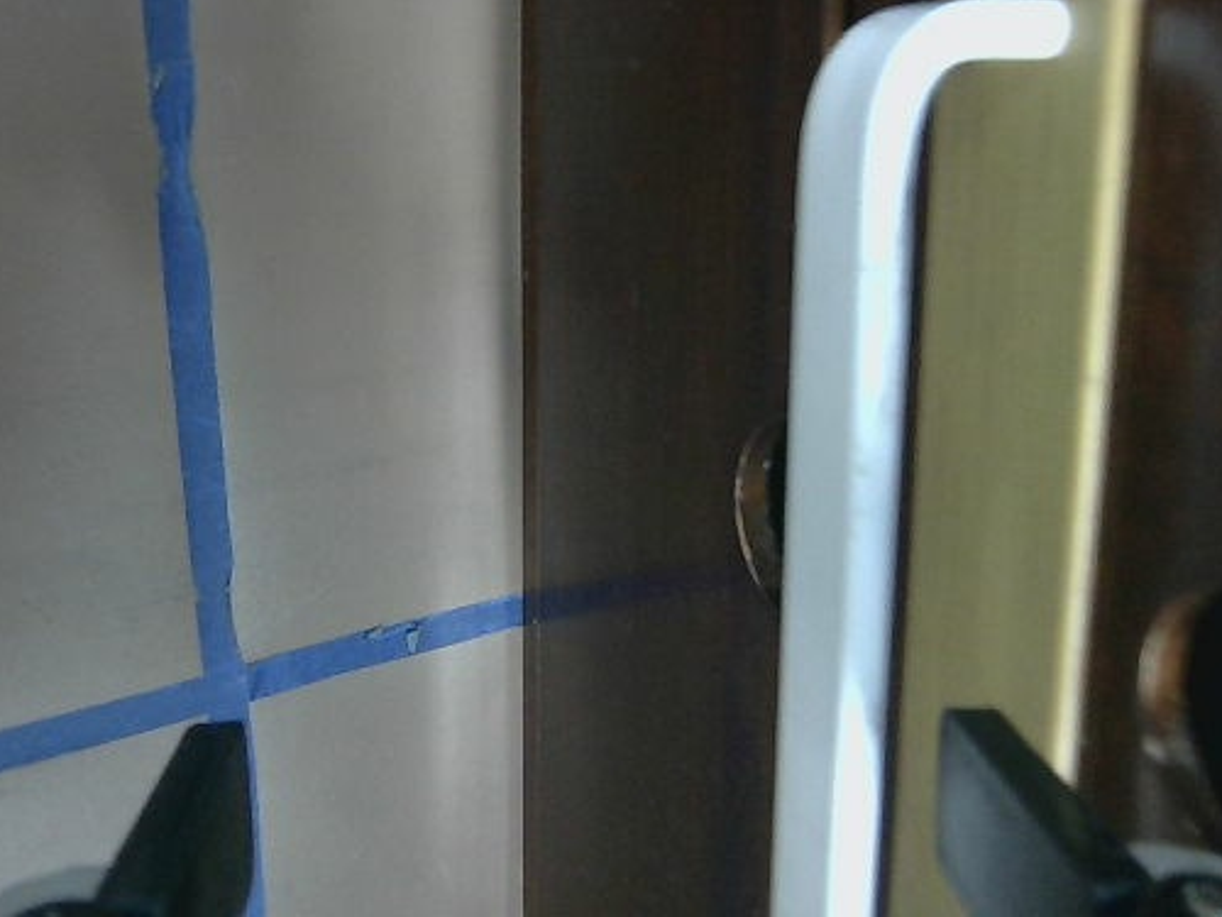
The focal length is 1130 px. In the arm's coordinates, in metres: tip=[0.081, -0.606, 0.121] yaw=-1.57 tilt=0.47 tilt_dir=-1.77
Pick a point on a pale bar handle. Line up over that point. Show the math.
Pale bar handle: pixel (859, 478)
Spot straight below the gripper: (310, 480)
Offset right in the image ≈ 0.034 m
Offset up in the image ≈ 0.038 m
Image right, in the arm's axes = (cos(yaw), sin(yaw)) = (cos(-1.57), sin(-1.57)) = (0.001, -1.000)
Image up, in the arm's axes = (-sin(yaw), cos(yaw)) = (1.000, 0.001)
Move = offset right × image right + offset up × image up = 0.034 × (0.001, -1.000) + 0.038 × (1.000, 0.001) = (0.038, -0.034) m
New position = tip + move = (0.081, -0.606) + (0.038, -0.034) = (0.119, -0.640) m
Distance to move = √(0.038² + (-0.034)²) = 0.051 m
Lined up before moving (within 0.02 m)? 0.051 ≥ 0.02, so no
